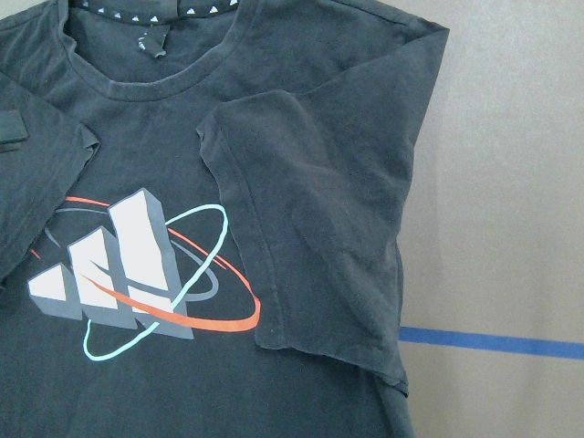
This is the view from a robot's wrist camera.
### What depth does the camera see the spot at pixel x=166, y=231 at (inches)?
about 13.5 inches

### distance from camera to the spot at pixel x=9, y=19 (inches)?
about 16.7 inches

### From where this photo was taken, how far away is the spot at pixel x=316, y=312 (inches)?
about 11.1 inches

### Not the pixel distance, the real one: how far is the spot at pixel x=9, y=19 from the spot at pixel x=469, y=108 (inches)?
about 17.6 inches

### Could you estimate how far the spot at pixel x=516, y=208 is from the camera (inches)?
about 11.1 inches

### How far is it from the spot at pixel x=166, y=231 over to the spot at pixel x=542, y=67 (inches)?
about 11.9 inches

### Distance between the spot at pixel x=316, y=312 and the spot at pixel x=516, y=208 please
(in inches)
about 5.9 inches

